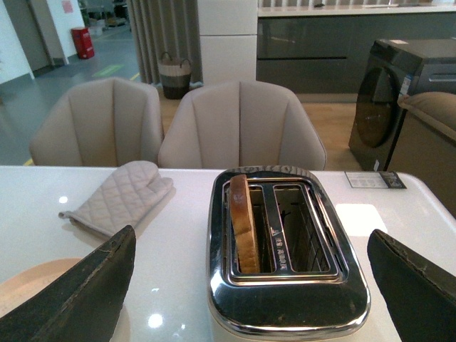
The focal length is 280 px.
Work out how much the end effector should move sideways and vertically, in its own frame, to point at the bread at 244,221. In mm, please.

It's 8mm right and 112mm down in the gripper's frame.

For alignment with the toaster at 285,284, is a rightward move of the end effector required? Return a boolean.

True

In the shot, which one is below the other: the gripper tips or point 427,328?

In the shot, point 427,328 is below the gripper tips.

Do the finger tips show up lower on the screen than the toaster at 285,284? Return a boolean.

False.

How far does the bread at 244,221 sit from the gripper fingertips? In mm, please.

Roughly 184mm.

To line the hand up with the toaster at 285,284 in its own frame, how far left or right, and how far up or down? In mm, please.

The gripper should go 43mm right and 144mm down.

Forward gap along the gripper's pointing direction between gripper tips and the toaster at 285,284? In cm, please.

9.5cm from the fingertips.

